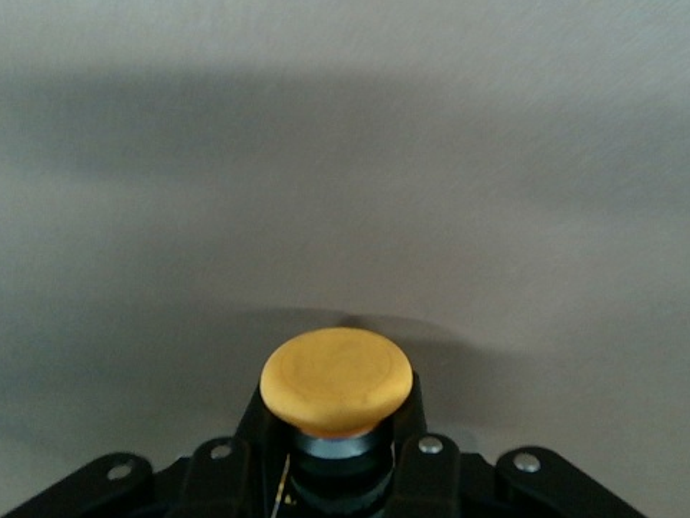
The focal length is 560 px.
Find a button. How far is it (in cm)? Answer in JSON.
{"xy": [337, 382], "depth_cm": 14.3}
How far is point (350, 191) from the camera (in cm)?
16.5
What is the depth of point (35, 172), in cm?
17.9
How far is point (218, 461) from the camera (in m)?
0.113
